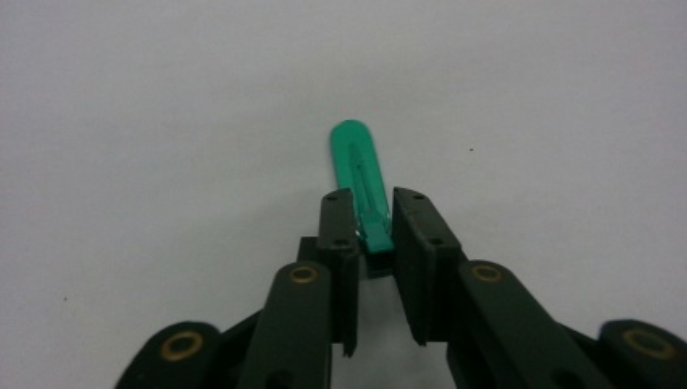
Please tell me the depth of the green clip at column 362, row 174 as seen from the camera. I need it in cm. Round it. Depth: 13 centimeters.
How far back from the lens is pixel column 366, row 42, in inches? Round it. It's 6 inches away.
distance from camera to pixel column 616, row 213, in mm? Pixel column 616, row 213 sits about 125 millimeters away.
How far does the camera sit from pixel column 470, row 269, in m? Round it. Roughly 0.07 meters.
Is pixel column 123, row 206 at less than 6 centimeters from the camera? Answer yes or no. no
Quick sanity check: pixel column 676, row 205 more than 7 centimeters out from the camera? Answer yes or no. yes
